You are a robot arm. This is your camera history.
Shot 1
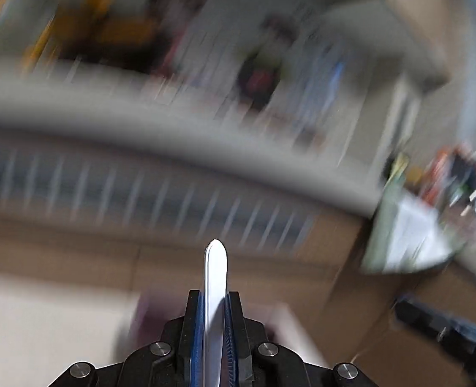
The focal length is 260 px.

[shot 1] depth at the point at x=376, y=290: 689 millimeters.
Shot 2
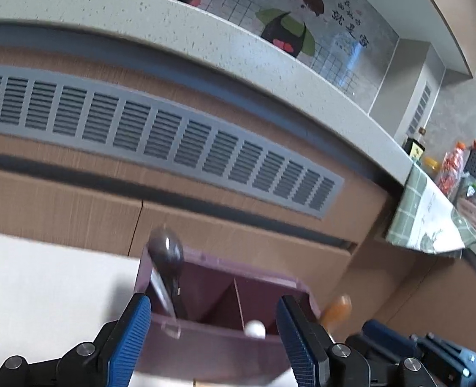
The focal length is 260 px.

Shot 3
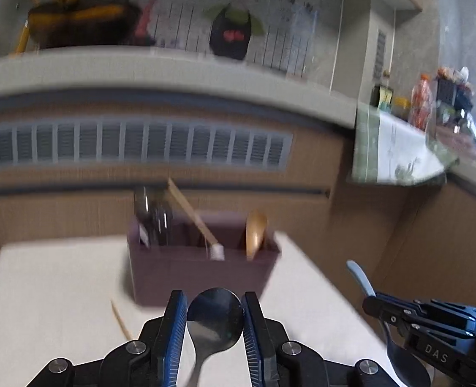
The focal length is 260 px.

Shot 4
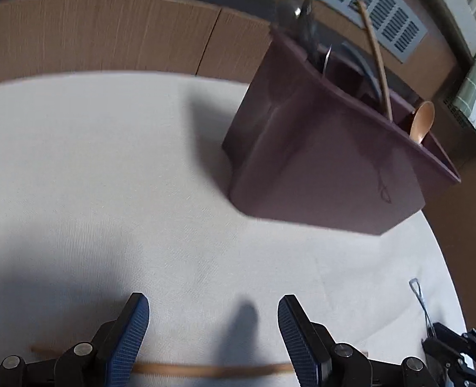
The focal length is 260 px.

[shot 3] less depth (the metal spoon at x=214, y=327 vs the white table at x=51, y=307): The metal spoon.
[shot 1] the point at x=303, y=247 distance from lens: 491 millimeters.
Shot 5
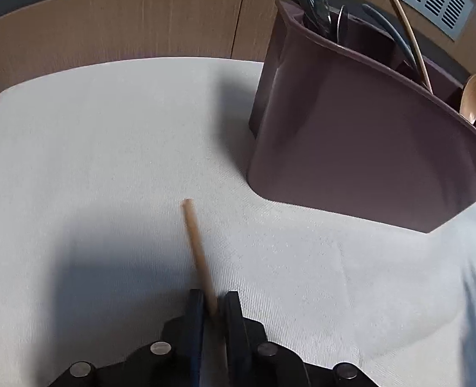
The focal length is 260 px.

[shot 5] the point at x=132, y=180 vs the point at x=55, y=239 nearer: The point at x=55, y=239.
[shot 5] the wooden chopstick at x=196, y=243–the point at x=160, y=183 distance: 45 millimeters.
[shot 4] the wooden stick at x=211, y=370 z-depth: 106 millimeters.
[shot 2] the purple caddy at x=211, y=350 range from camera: 185 millimeters.
